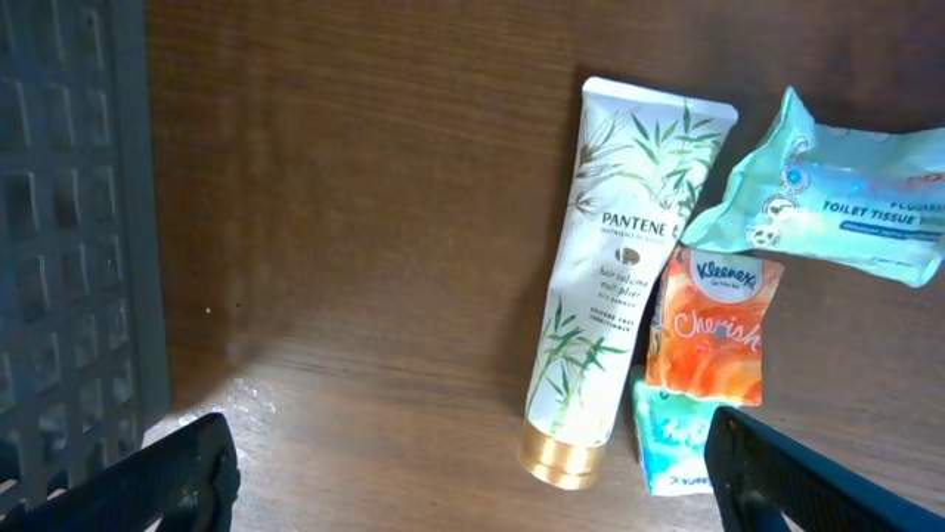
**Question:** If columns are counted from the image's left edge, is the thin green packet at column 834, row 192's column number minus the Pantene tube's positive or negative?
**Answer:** positive

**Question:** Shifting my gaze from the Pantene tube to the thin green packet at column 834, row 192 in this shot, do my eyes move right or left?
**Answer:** right

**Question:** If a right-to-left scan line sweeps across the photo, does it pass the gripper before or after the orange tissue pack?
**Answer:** after

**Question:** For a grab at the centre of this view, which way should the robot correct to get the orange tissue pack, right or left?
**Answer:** right

